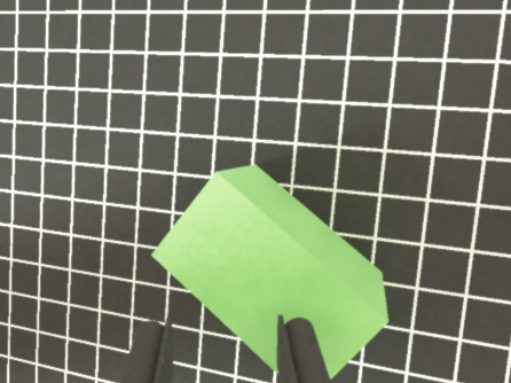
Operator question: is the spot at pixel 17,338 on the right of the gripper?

no

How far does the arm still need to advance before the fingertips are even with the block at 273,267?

About 1.2 cm.

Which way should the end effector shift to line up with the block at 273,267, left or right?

From what I can see, right.

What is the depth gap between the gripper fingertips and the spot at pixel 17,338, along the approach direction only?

Around 9.8 cm forward.

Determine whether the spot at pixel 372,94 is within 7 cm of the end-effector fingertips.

no

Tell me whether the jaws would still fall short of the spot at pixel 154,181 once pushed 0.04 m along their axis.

yes

